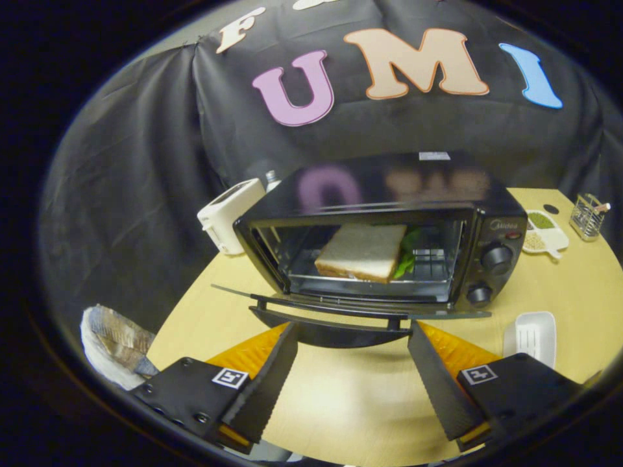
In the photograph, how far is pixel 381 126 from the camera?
53.4 cm

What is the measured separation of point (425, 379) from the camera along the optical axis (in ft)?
0.247

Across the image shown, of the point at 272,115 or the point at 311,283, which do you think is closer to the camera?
the point at 311,283

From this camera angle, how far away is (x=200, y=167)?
2.671 feet

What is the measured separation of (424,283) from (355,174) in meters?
0.195

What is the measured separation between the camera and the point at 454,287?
197 mm

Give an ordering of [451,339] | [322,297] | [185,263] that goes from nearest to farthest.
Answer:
[451,339]
[322,297]
[185,263]

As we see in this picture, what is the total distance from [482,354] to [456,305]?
6.95 inches

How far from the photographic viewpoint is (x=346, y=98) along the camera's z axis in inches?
20.11

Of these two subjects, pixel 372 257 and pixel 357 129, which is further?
pixel 357 129

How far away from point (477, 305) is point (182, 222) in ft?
3.176

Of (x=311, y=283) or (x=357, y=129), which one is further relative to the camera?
(x=357, y=129)

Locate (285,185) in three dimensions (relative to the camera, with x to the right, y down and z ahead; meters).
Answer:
(-0.043, -0.084, 0.322)

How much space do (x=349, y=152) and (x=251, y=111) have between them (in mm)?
423

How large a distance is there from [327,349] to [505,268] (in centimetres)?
25.3

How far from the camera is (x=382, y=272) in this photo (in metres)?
0.217

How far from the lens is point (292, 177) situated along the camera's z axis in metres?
0.355

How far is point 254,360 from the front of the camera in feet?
0.288

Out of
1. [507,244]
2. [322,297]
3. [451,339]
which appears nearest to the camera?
[451,339]

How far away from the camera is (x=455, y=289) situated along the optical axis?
197 millimetres

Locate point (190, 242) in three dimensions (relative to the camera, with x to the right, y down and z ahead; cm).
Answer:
(-52.8, 3.6, 81.3)

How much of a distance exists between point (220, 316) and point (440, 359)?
42.1cm

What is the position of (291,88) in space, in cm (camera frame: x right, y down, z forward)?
(-10.0, -54.9, 54.8)
